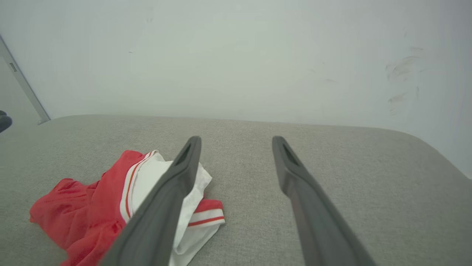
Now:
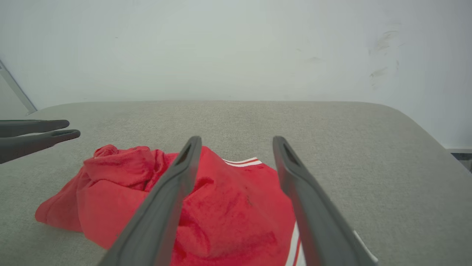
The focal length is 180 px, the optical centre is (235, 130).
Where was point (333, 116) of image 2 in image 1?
[352, 144]
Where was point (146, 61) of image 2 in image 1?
[160, 77]
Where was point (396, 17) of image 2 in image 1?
[417, 43]
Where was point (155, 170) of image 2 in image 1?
hidden
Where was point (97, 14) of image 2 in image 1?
[116, 31]
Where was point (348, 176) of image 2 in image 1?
[374, 217]
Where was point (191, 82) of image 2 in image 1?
[203, 99]
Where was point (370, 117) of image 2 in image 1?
[392, 147]
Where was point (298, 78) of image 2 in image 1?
[312, 100]
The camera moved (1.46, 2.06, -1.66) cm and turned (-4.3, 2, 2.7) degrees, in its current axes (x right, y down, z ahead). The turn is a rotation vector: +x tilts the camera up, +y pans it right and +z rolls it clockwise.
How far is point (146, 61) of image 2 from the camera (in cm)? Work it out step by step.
In image 1: (160, 77)
Lens distortion: small
With the camera's turn undone = (160, 77) rotated by (4.3, -2, -2.7) degrees = (148, 65)
Shift in y = 65 − 61 = 4 px, too small to triangulate
Depth ≈ 61.9 cm
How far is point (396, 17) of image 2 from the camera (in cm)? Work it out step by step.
In image 1: (417, 43)
Lens distortion: too large to triangulate
Depth ≈ 45.5 cm
